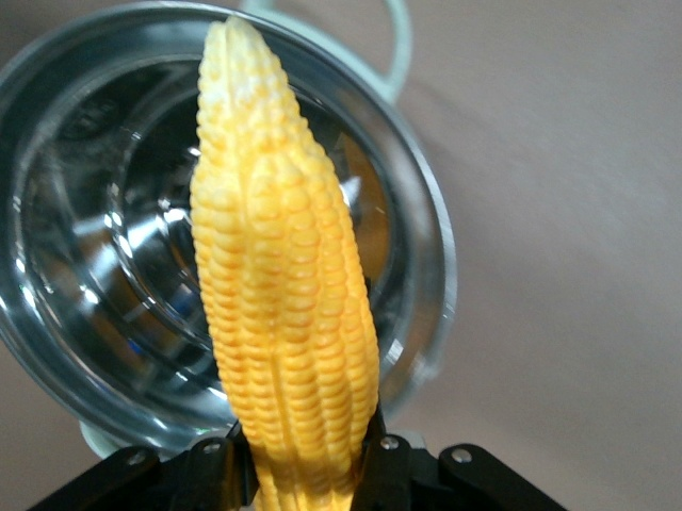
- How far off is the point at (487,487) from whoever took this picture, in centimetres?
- 9.5 centimetres.
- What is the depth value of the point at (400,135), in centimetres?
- 17.9 centimetres.
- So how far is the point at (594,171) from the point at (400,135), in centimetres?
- 18.9 centimetres.
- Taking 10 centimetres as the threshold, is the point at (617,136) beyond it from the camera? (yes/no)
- Yes.
